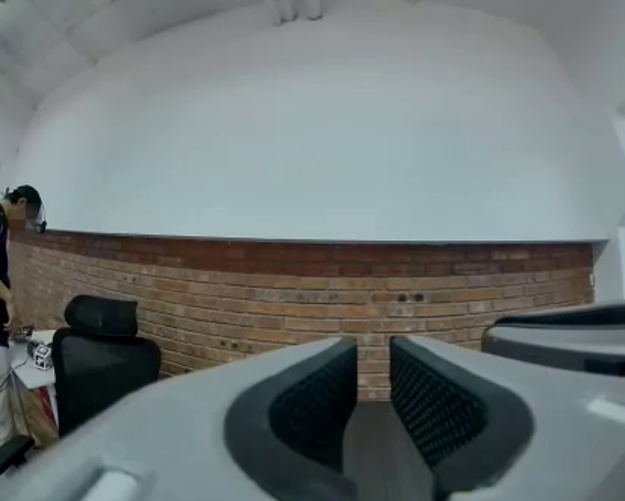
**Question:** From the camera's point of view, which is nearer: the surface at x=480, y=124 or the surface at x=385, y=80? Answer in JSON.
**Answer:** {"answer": "surface at x=480, y=124"}

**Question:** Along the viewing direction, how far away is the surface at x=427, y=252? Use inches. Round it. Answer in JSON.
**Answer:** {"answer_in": 35}

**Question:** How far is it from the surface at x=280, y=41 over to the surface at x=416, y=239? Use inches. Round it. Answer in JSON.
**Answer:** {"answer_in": 53}

